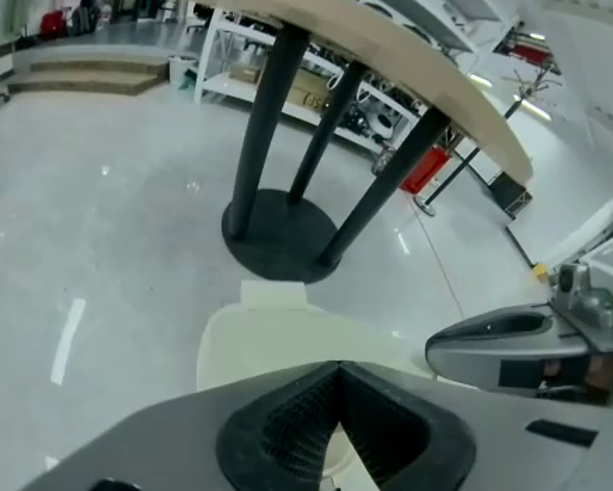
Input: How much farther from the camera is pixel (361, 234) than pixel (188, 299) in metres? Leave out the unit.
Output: 0.55
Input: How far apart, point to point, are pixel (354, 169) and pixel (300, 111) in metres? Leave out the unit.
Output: 0.68
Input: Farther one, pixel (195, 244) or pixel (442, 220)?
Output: pixel (442, 220)
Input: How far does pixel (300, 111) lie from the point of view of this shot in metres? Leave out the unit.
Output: 1.68
